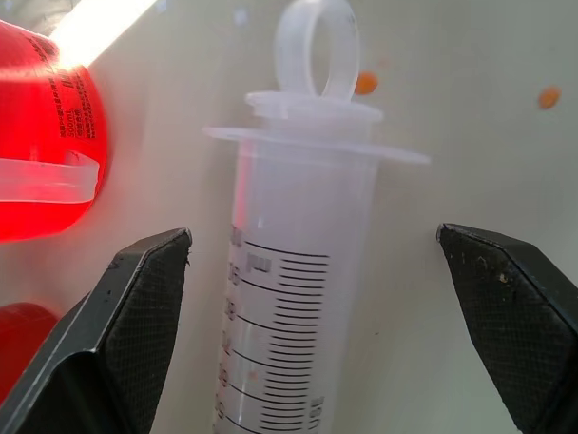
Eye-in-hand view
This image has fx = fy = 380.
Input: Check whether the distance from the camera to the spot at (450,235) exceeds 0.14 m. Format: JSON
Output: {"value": false}
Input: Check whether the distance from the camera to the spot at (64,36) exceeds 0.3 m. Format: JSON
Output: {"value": false}
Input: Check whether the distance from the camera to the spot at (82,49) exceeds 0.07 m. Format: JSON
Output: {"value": true}
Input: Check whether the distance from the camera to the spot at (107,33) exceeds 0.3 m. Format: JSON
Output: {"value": false}
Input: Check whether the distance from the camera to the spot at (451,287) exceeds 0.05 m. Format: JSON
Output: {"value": true}
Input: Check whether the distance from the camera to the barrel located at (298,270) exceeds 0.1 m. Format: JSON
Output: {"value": false}
